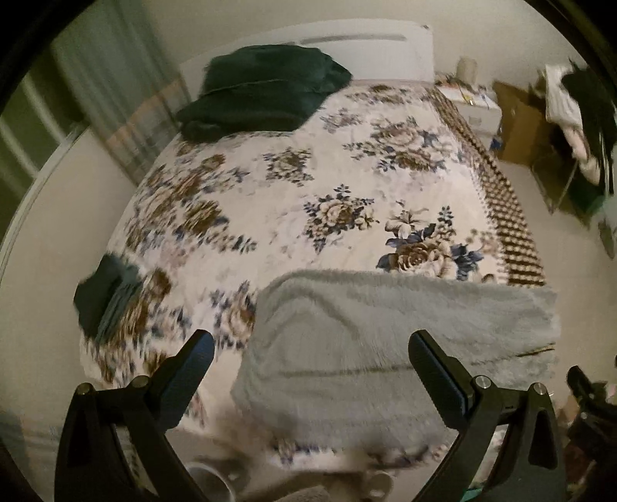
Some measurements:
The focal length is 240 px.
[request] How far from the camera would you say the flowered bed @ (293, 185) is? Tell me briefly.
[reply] Measured from the camera, the flowered bed @ (293, 185) is 78.6 centimetres away.
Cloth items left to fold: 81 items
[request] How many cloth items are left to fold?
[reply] There are 81 items left to fold.
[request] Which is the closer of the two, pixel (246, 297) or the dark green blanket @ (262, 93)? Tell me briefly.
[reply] Of pixel (246, 297) and the dark green blanket @ (262, 93), the lower depth value goes to pixel (246, 297).
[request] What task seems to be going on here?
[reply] The gripper seems to be tidying a bedroom by handling the cloth items on the bed.
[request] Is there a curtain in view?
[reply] Yes, a curtain hangs at the left side.
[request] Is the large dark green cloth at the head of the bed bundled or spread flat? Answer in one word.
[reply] Bundled
